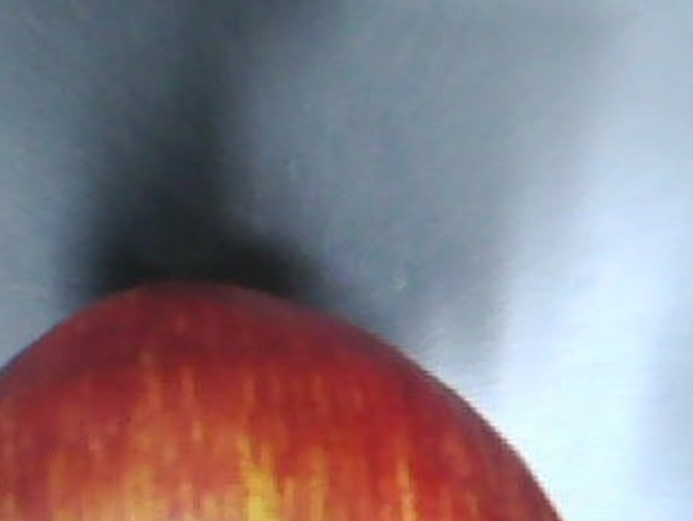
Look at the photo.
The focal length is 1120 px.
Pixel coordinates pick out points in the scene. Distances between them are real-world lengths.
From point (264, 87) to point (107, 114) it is 23 millimetres.
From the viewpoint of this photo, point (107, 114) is 162 millimetres away.
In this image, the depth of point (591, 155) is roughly 175 millimetres.
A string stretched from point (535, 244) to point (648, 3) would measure 38 millimetres.
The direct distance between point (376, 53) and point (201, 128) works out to 27 millimetres.
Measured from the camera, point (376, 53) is 166 millimetres away.
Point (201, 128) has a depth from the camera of 162 millimetres.
